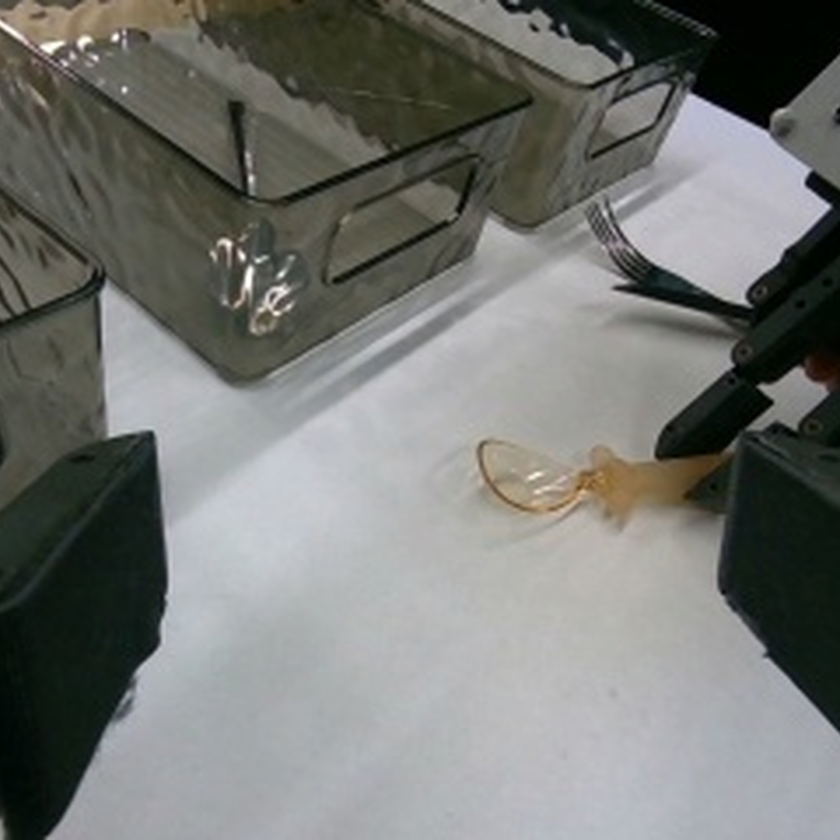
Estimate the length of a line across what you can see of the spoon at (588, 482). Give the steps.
Physical span: about 7.8 cm
Edge pixels: (486, 476), (695, 489)
Span in the image = sqrt((695 - 486)^2 + (489 - 476)^2) = 209 px
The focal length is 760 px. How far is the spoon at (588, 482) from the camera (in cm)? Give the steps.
Depth = focal length * physical span / span in the image = 760 * 7.8 / 209 = 28.4 cm
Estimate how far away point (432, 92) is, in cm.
33.0
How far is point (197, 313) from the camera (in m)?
0.261
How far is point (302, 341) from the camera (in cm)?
27.8
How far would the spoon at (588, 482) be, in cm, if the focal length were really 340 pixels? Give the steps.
Depth = focal length * physical span / span in the image = 340 * 7.8 / 209 = 12.7 cm
